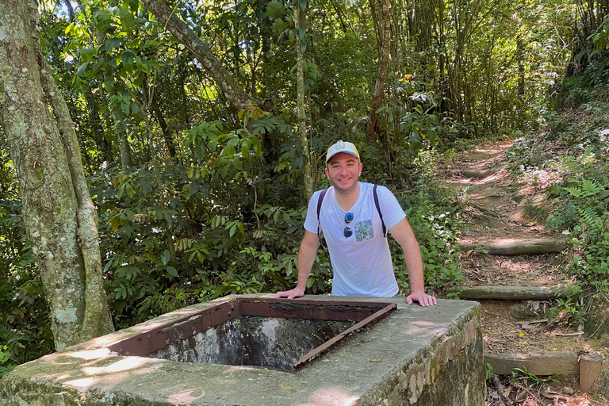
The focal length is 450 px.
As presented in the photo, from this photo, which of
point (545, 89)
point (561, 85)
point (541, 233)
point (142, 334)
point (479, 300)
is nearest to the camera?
point (142, 334)

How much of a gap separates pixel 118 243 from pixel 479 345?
13.2 ft

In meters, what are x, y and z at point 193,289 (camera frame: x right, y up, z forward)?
(-1.25, -0.98, 5.07)

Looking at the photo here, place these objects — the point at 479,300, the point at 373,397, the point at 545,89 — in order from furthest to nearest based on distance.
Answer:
1. the point at 545,89
2. the point at 479,300
3. the point at 373,397

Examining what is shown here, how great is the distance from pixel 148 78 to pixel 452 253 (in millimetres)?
4364

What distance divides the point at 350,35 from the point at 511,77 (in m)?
10.3

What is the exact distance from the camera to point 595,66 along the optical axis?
838cm

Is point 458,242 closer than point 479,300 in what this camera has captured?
No

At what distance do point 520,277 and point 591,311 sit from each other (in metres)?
0.99

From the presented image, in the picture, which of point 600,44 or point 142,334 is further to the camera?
point 600,44

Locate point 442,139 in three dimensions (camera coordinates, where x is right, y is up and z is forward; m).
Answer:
(3.55, 1.62, 11.55)

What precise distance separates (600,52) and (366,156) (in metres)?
5.84

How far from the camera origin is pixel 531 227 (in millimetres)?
5867

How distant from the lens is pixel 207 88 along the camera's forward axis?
20.7ft

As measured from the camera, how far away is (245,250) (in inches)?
187

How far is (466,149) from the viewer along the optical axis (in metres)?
11.3

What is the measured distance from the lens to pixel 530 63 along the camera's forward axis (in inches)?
494

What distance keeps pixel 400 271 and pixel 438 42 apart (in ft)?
29.1

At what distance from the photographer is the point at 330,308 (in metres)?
2.70

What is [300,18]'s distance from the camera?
451 centimetres

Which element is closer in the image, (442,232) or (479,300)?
(479,300)

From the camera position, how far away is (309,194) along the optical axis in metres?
4.76

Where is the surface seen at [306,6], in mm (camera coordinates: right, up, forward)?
(19, 1861, 4273)
